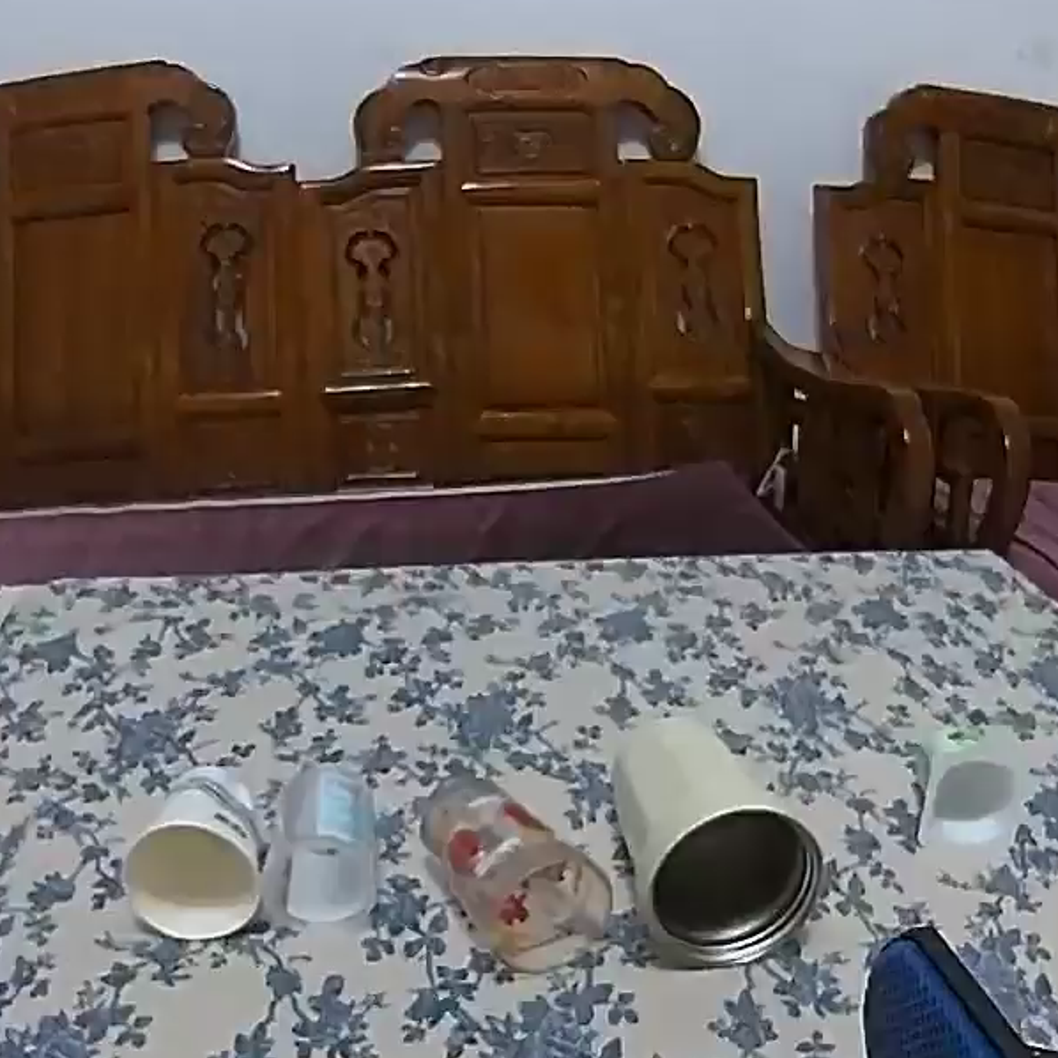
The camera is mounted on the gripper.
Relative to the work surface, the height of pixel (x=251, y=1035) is 0 mm.
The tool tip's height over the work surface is 284 mm.
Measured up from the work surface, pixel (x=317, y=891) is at 18 mm.
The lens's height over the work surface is 371 mm.
